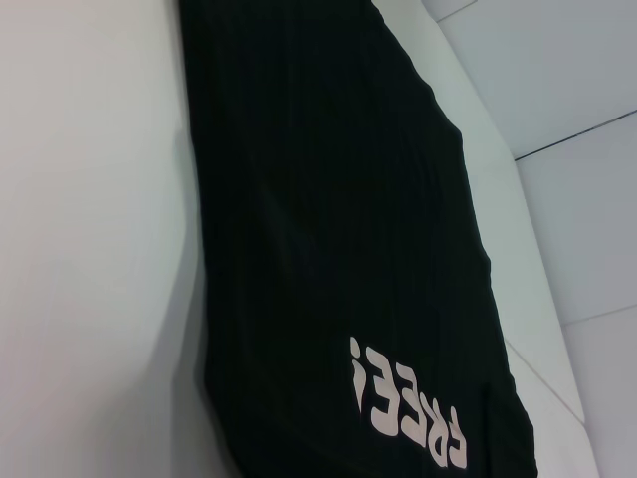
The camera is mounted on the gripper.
1. Which one is deeper in the image, the shirt at (339, 199) or the spot at (616, 209)?
1) the shirt at (339, 199)
2) the spot at (616, 209)
2
2. Which is farther away in this picture, the spot at (525, 332) or the spot at (470, 90)?
1) the spot at (470, 90)
2) the spot at (525, 332)
1
3. What distance is the spot at (235, 208) from the camera at?
1) 29.3cm
2) 140.9cm
3) 83.4cm
4) 49.4cm
1
4. closest to cam between the spot at (619, 237) and the spot at (191, 424)?
1) the spot at (619, 237)
2) the spot at (191, 424)
2
5. How much is the distance from the spot at (525, 332) to the shirt at (339, 199)?
1) 96.5cm
2) 48.3cm
3) 192.7cm
4) 384.8cm
2
6. The spot at (609, 224) — depth?
1) 54.3cm
2) 110.5cm
2
